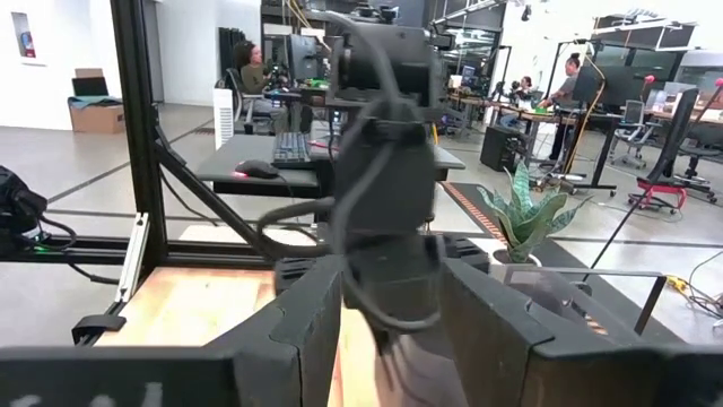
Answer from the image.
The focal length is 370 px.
the spot at (517, 330) observed depth: 6.4 cm
lens-to-spot at (350, 325) distance: 58.5 cm
far object the spot at (323, 278) vs the spot at (53, 136): The spot at (53, 136)
closer to camera (the spot at (96, 192) vs the spot at (318, 354)): The spot at (318, 354)
straight-line distance the spot at (323, 278) to the spot at (318, 354): 2.0 cm
camera depth of the spot at (687, 227): 372.6 cm
spatial distance the spot at (517, 330) to the spot at (96, 192): 391.9 cm
